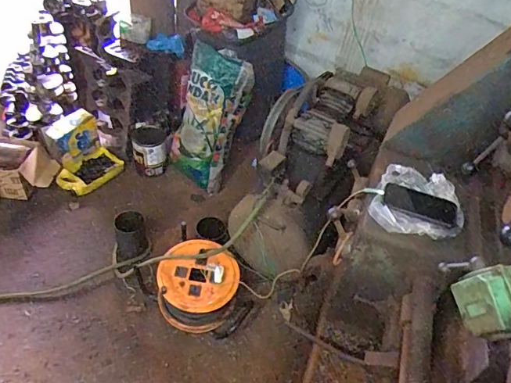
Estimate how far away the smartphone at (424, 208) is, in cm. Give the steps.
Edges: (383, 194), (457, 216)
True size across the view ≈ 18.2 cm
Size in pixels = √((457 - 383)² + (216 - 194)²) = 77 px
Focal length ≈ 440 px
Depth = focal length · true size / size in pixels = 440 · 18.2 / 77 = 104.0 cm
